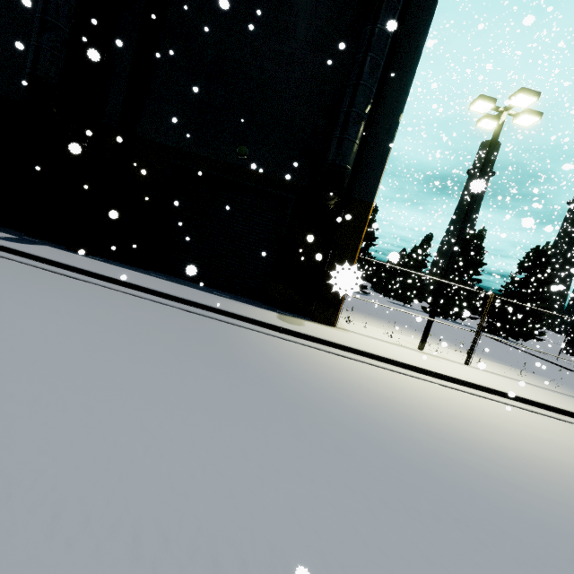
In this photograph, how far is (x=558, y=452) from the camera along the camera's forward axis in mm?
6289

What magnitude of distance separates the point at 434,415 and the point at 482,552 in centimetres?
344

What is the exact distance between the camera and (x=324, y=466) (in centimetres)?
364

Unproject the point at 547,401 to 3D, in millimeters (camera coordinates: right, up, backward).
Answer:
(8525, -3742, -9391)

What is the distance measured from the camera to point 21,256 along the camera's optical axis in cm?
894

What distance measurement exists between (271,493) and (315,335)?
6.15 m

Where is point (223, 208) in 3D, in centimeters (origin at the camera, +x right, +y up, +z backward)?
(-257, 319, -1168)

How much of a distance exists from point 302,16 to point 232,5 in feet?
8.59

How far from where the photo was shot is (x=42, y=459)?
8.70ft

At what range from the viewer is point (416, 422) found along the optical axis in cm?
567

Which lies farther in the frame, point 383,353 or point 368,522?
point 383,353

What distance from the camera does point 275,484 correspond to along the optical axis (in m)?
3.14

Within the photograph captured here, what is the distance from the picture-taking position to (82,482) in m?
2.55

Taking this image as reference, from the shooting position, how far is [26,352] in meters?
4.23

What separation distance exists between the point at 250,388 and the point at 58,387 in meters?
2.72

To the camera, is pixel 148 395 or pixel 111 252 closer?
pixel 148 395

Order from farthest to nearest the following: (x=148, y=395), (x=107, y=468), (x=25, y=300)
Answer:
(x=25, y=300) > (x=148, y=395) > (x=107, y=468)

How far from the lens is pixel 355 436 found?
4574 mm

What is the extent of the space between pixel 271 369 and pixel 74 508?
408 centimetres

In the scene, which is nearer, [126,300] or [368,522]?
[368,522]

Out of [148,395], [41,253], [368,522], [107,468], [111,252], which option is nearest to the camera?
[107,468]

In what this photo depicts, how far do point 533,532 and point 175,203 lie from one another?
11995 mm

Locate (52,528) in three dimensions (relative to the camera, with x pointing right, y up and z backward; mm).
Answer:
(-1738, -1791, -2127)
